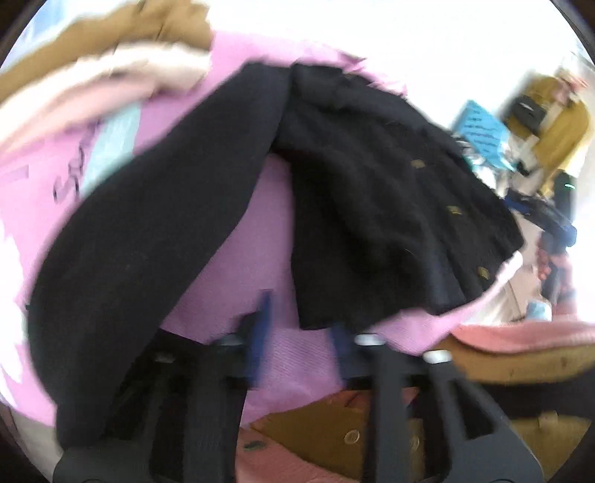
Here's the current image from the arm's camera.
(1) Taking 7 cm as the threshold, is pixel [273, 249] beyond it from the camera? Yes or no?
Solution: yes
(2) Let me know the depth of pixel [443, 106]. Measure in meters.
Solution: roughly 0.629 m
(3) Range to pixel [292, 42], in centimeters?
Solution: roughly 35.6 cm
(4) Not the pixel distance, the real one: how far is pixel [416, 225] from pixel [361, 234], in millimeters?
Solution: roughly 50 mm
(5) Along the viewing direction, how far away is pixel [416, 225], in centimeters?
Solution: roughly 16.6 cm
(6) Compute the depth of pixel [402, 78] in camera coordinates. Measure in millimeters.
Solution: roughly 495 mm
